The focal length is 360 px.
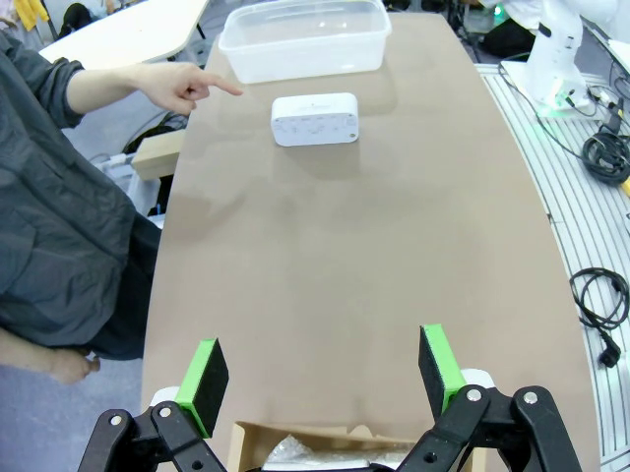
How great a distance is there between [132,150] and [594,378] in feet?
7.49

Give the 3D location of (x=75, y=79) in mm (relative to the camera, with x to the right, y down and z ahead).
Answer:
(-401, -270, 452)

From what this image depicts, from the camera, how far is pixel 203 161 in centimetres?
58.8

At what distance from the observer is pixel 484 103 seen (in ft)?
1.94

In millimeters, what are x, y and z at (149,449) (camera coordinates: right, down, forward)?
(-50, 62, 86)

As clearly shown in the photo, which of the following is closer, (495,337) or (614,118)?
(495,337)

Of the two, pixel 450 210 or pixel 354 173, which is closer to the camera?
pixel 450 210

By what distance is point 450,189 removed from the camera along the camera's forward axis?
0.51m

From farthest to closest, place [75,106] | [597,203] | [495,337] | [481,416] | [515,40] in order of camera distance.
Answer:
1. [515,40]
2. [597,203]
3. [75,106]
4. [495,337]
5. [481,416]

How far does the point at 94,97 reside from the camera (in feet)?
1.53

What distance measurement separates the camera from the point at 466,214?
0.49m

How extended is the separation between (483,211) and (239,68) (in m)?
0.51

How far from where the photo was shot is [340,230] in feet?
1.62

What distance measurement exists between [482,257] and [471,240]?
0.03 m

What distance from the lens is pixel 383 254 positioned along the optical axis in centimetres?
47.1

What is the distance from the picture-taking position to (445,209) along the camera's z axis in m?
0.49

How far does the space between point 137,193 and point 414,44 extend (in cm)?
148.5

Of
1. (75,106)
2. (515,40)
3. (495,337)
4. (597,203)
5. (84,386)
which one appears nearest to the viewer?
(495,337)

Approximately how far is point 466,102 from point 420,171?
0.669 feet

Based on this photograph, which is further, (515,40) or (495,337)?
(515,40)

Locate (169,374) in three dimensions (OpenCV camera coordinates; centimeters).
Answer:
(-19.3, 17.4, 42.0)

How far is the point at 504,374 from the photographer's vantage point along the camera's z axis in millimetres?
376

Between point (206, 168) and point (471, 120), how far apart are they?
1.548 feet
